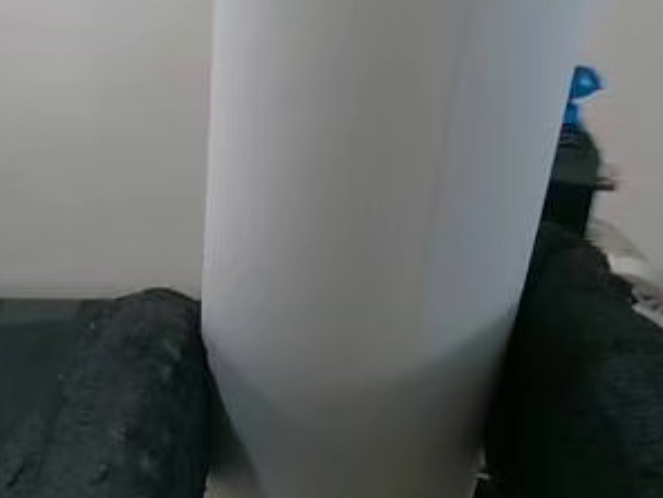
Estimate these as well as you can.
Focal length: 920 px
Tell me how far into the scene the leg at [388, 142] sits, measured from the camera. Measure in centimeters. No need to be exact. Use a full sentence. In this image, the depth of the leg at [388, 142] is roughly 7 centimeters.
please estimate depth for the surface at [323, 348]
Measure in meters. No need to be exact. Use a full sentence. The surface at [323, 348] sits 0.08 meters from the camera.
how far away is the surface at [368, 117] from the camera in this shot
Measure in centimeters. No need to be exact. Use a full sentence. Looking through the camera, the surface at [368, 117] is about 7 centimeters away.
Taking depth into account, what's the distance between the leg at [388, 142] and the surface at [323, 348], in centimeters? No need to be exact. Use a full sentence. Between the leg at [388, 142] and the surface at [323, 348], the distance is 2 centimeters.
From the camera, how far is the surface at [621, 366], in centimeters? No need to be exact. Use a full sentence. Along the camera's viewing axis, the surface at [621, 366] is 7 centimeters out.
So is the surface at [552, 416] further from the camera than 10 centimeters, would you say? No
